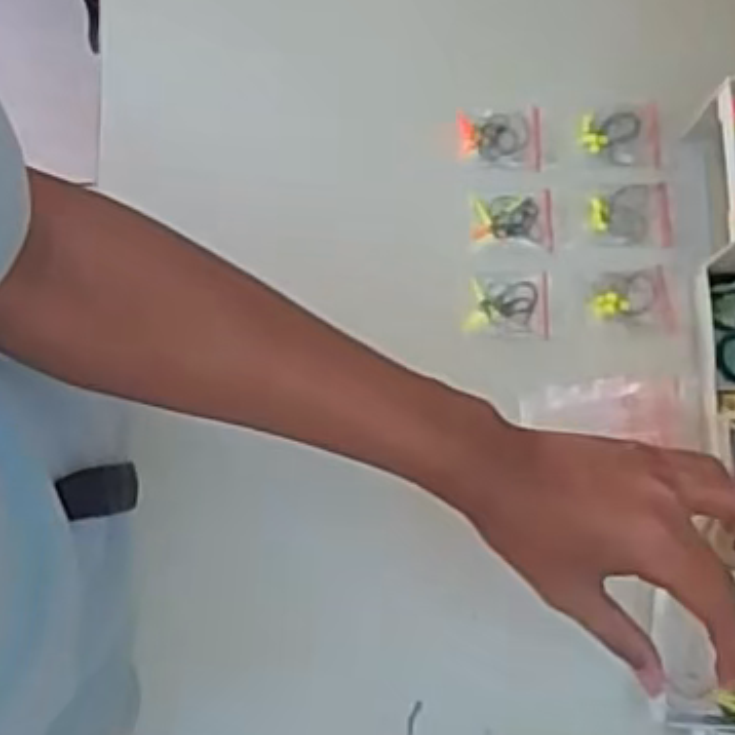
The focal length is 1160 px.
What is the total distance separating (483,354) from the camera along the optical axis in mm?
685

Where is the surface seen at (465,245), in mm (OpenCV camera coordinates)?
(58, -73, 692)

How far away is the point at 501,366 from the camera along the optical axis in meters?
0.681

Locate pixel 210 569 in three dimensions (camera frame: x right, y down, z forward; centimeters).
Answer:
(-9.1, 11.6, 68.0)

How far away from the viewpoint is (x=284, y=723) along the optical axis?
2.192ft

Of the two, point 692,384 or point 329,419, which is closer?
point 329,419

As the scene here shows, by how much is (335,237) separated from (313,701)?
0.268m

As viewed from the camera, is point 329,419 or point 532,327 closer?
point 329,419

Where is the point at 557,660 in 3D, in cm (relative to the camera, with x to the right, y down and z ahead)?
(10.4, 16.0, 66.0)

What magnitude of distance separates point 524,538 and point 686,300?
0.237 metres

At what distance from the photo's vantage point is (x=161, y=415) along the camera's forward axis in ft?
2.164

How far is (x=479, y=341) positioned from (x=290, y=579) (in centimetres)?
17.6

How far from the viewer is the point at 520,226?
0.692m

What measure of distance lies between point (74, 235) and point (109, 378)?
67mm

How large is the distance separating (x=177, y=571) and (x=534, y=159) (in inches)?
12.74

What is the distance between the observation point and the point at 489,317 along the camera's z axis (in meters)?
0.687

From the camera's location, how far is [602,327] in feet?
2.239

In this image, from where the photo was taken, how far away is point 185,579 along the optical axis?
0.679 metres

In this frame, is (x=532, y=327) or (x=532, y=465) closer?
(x=532, y=465)

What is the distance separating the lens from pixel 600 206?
0.694 metres

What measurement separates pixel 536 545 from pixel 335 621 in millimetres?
198
